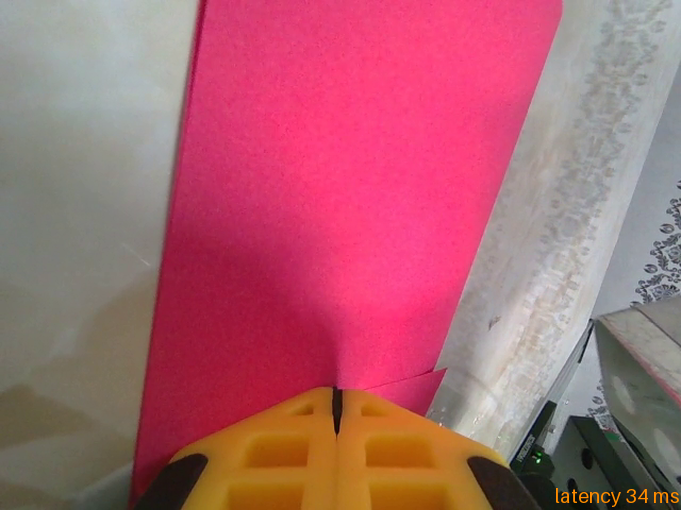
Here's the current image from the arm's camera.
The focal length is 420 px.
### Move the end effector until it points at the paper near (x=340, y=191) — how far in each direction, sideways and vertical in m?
0.001 m right and 0.050 m up should do it.

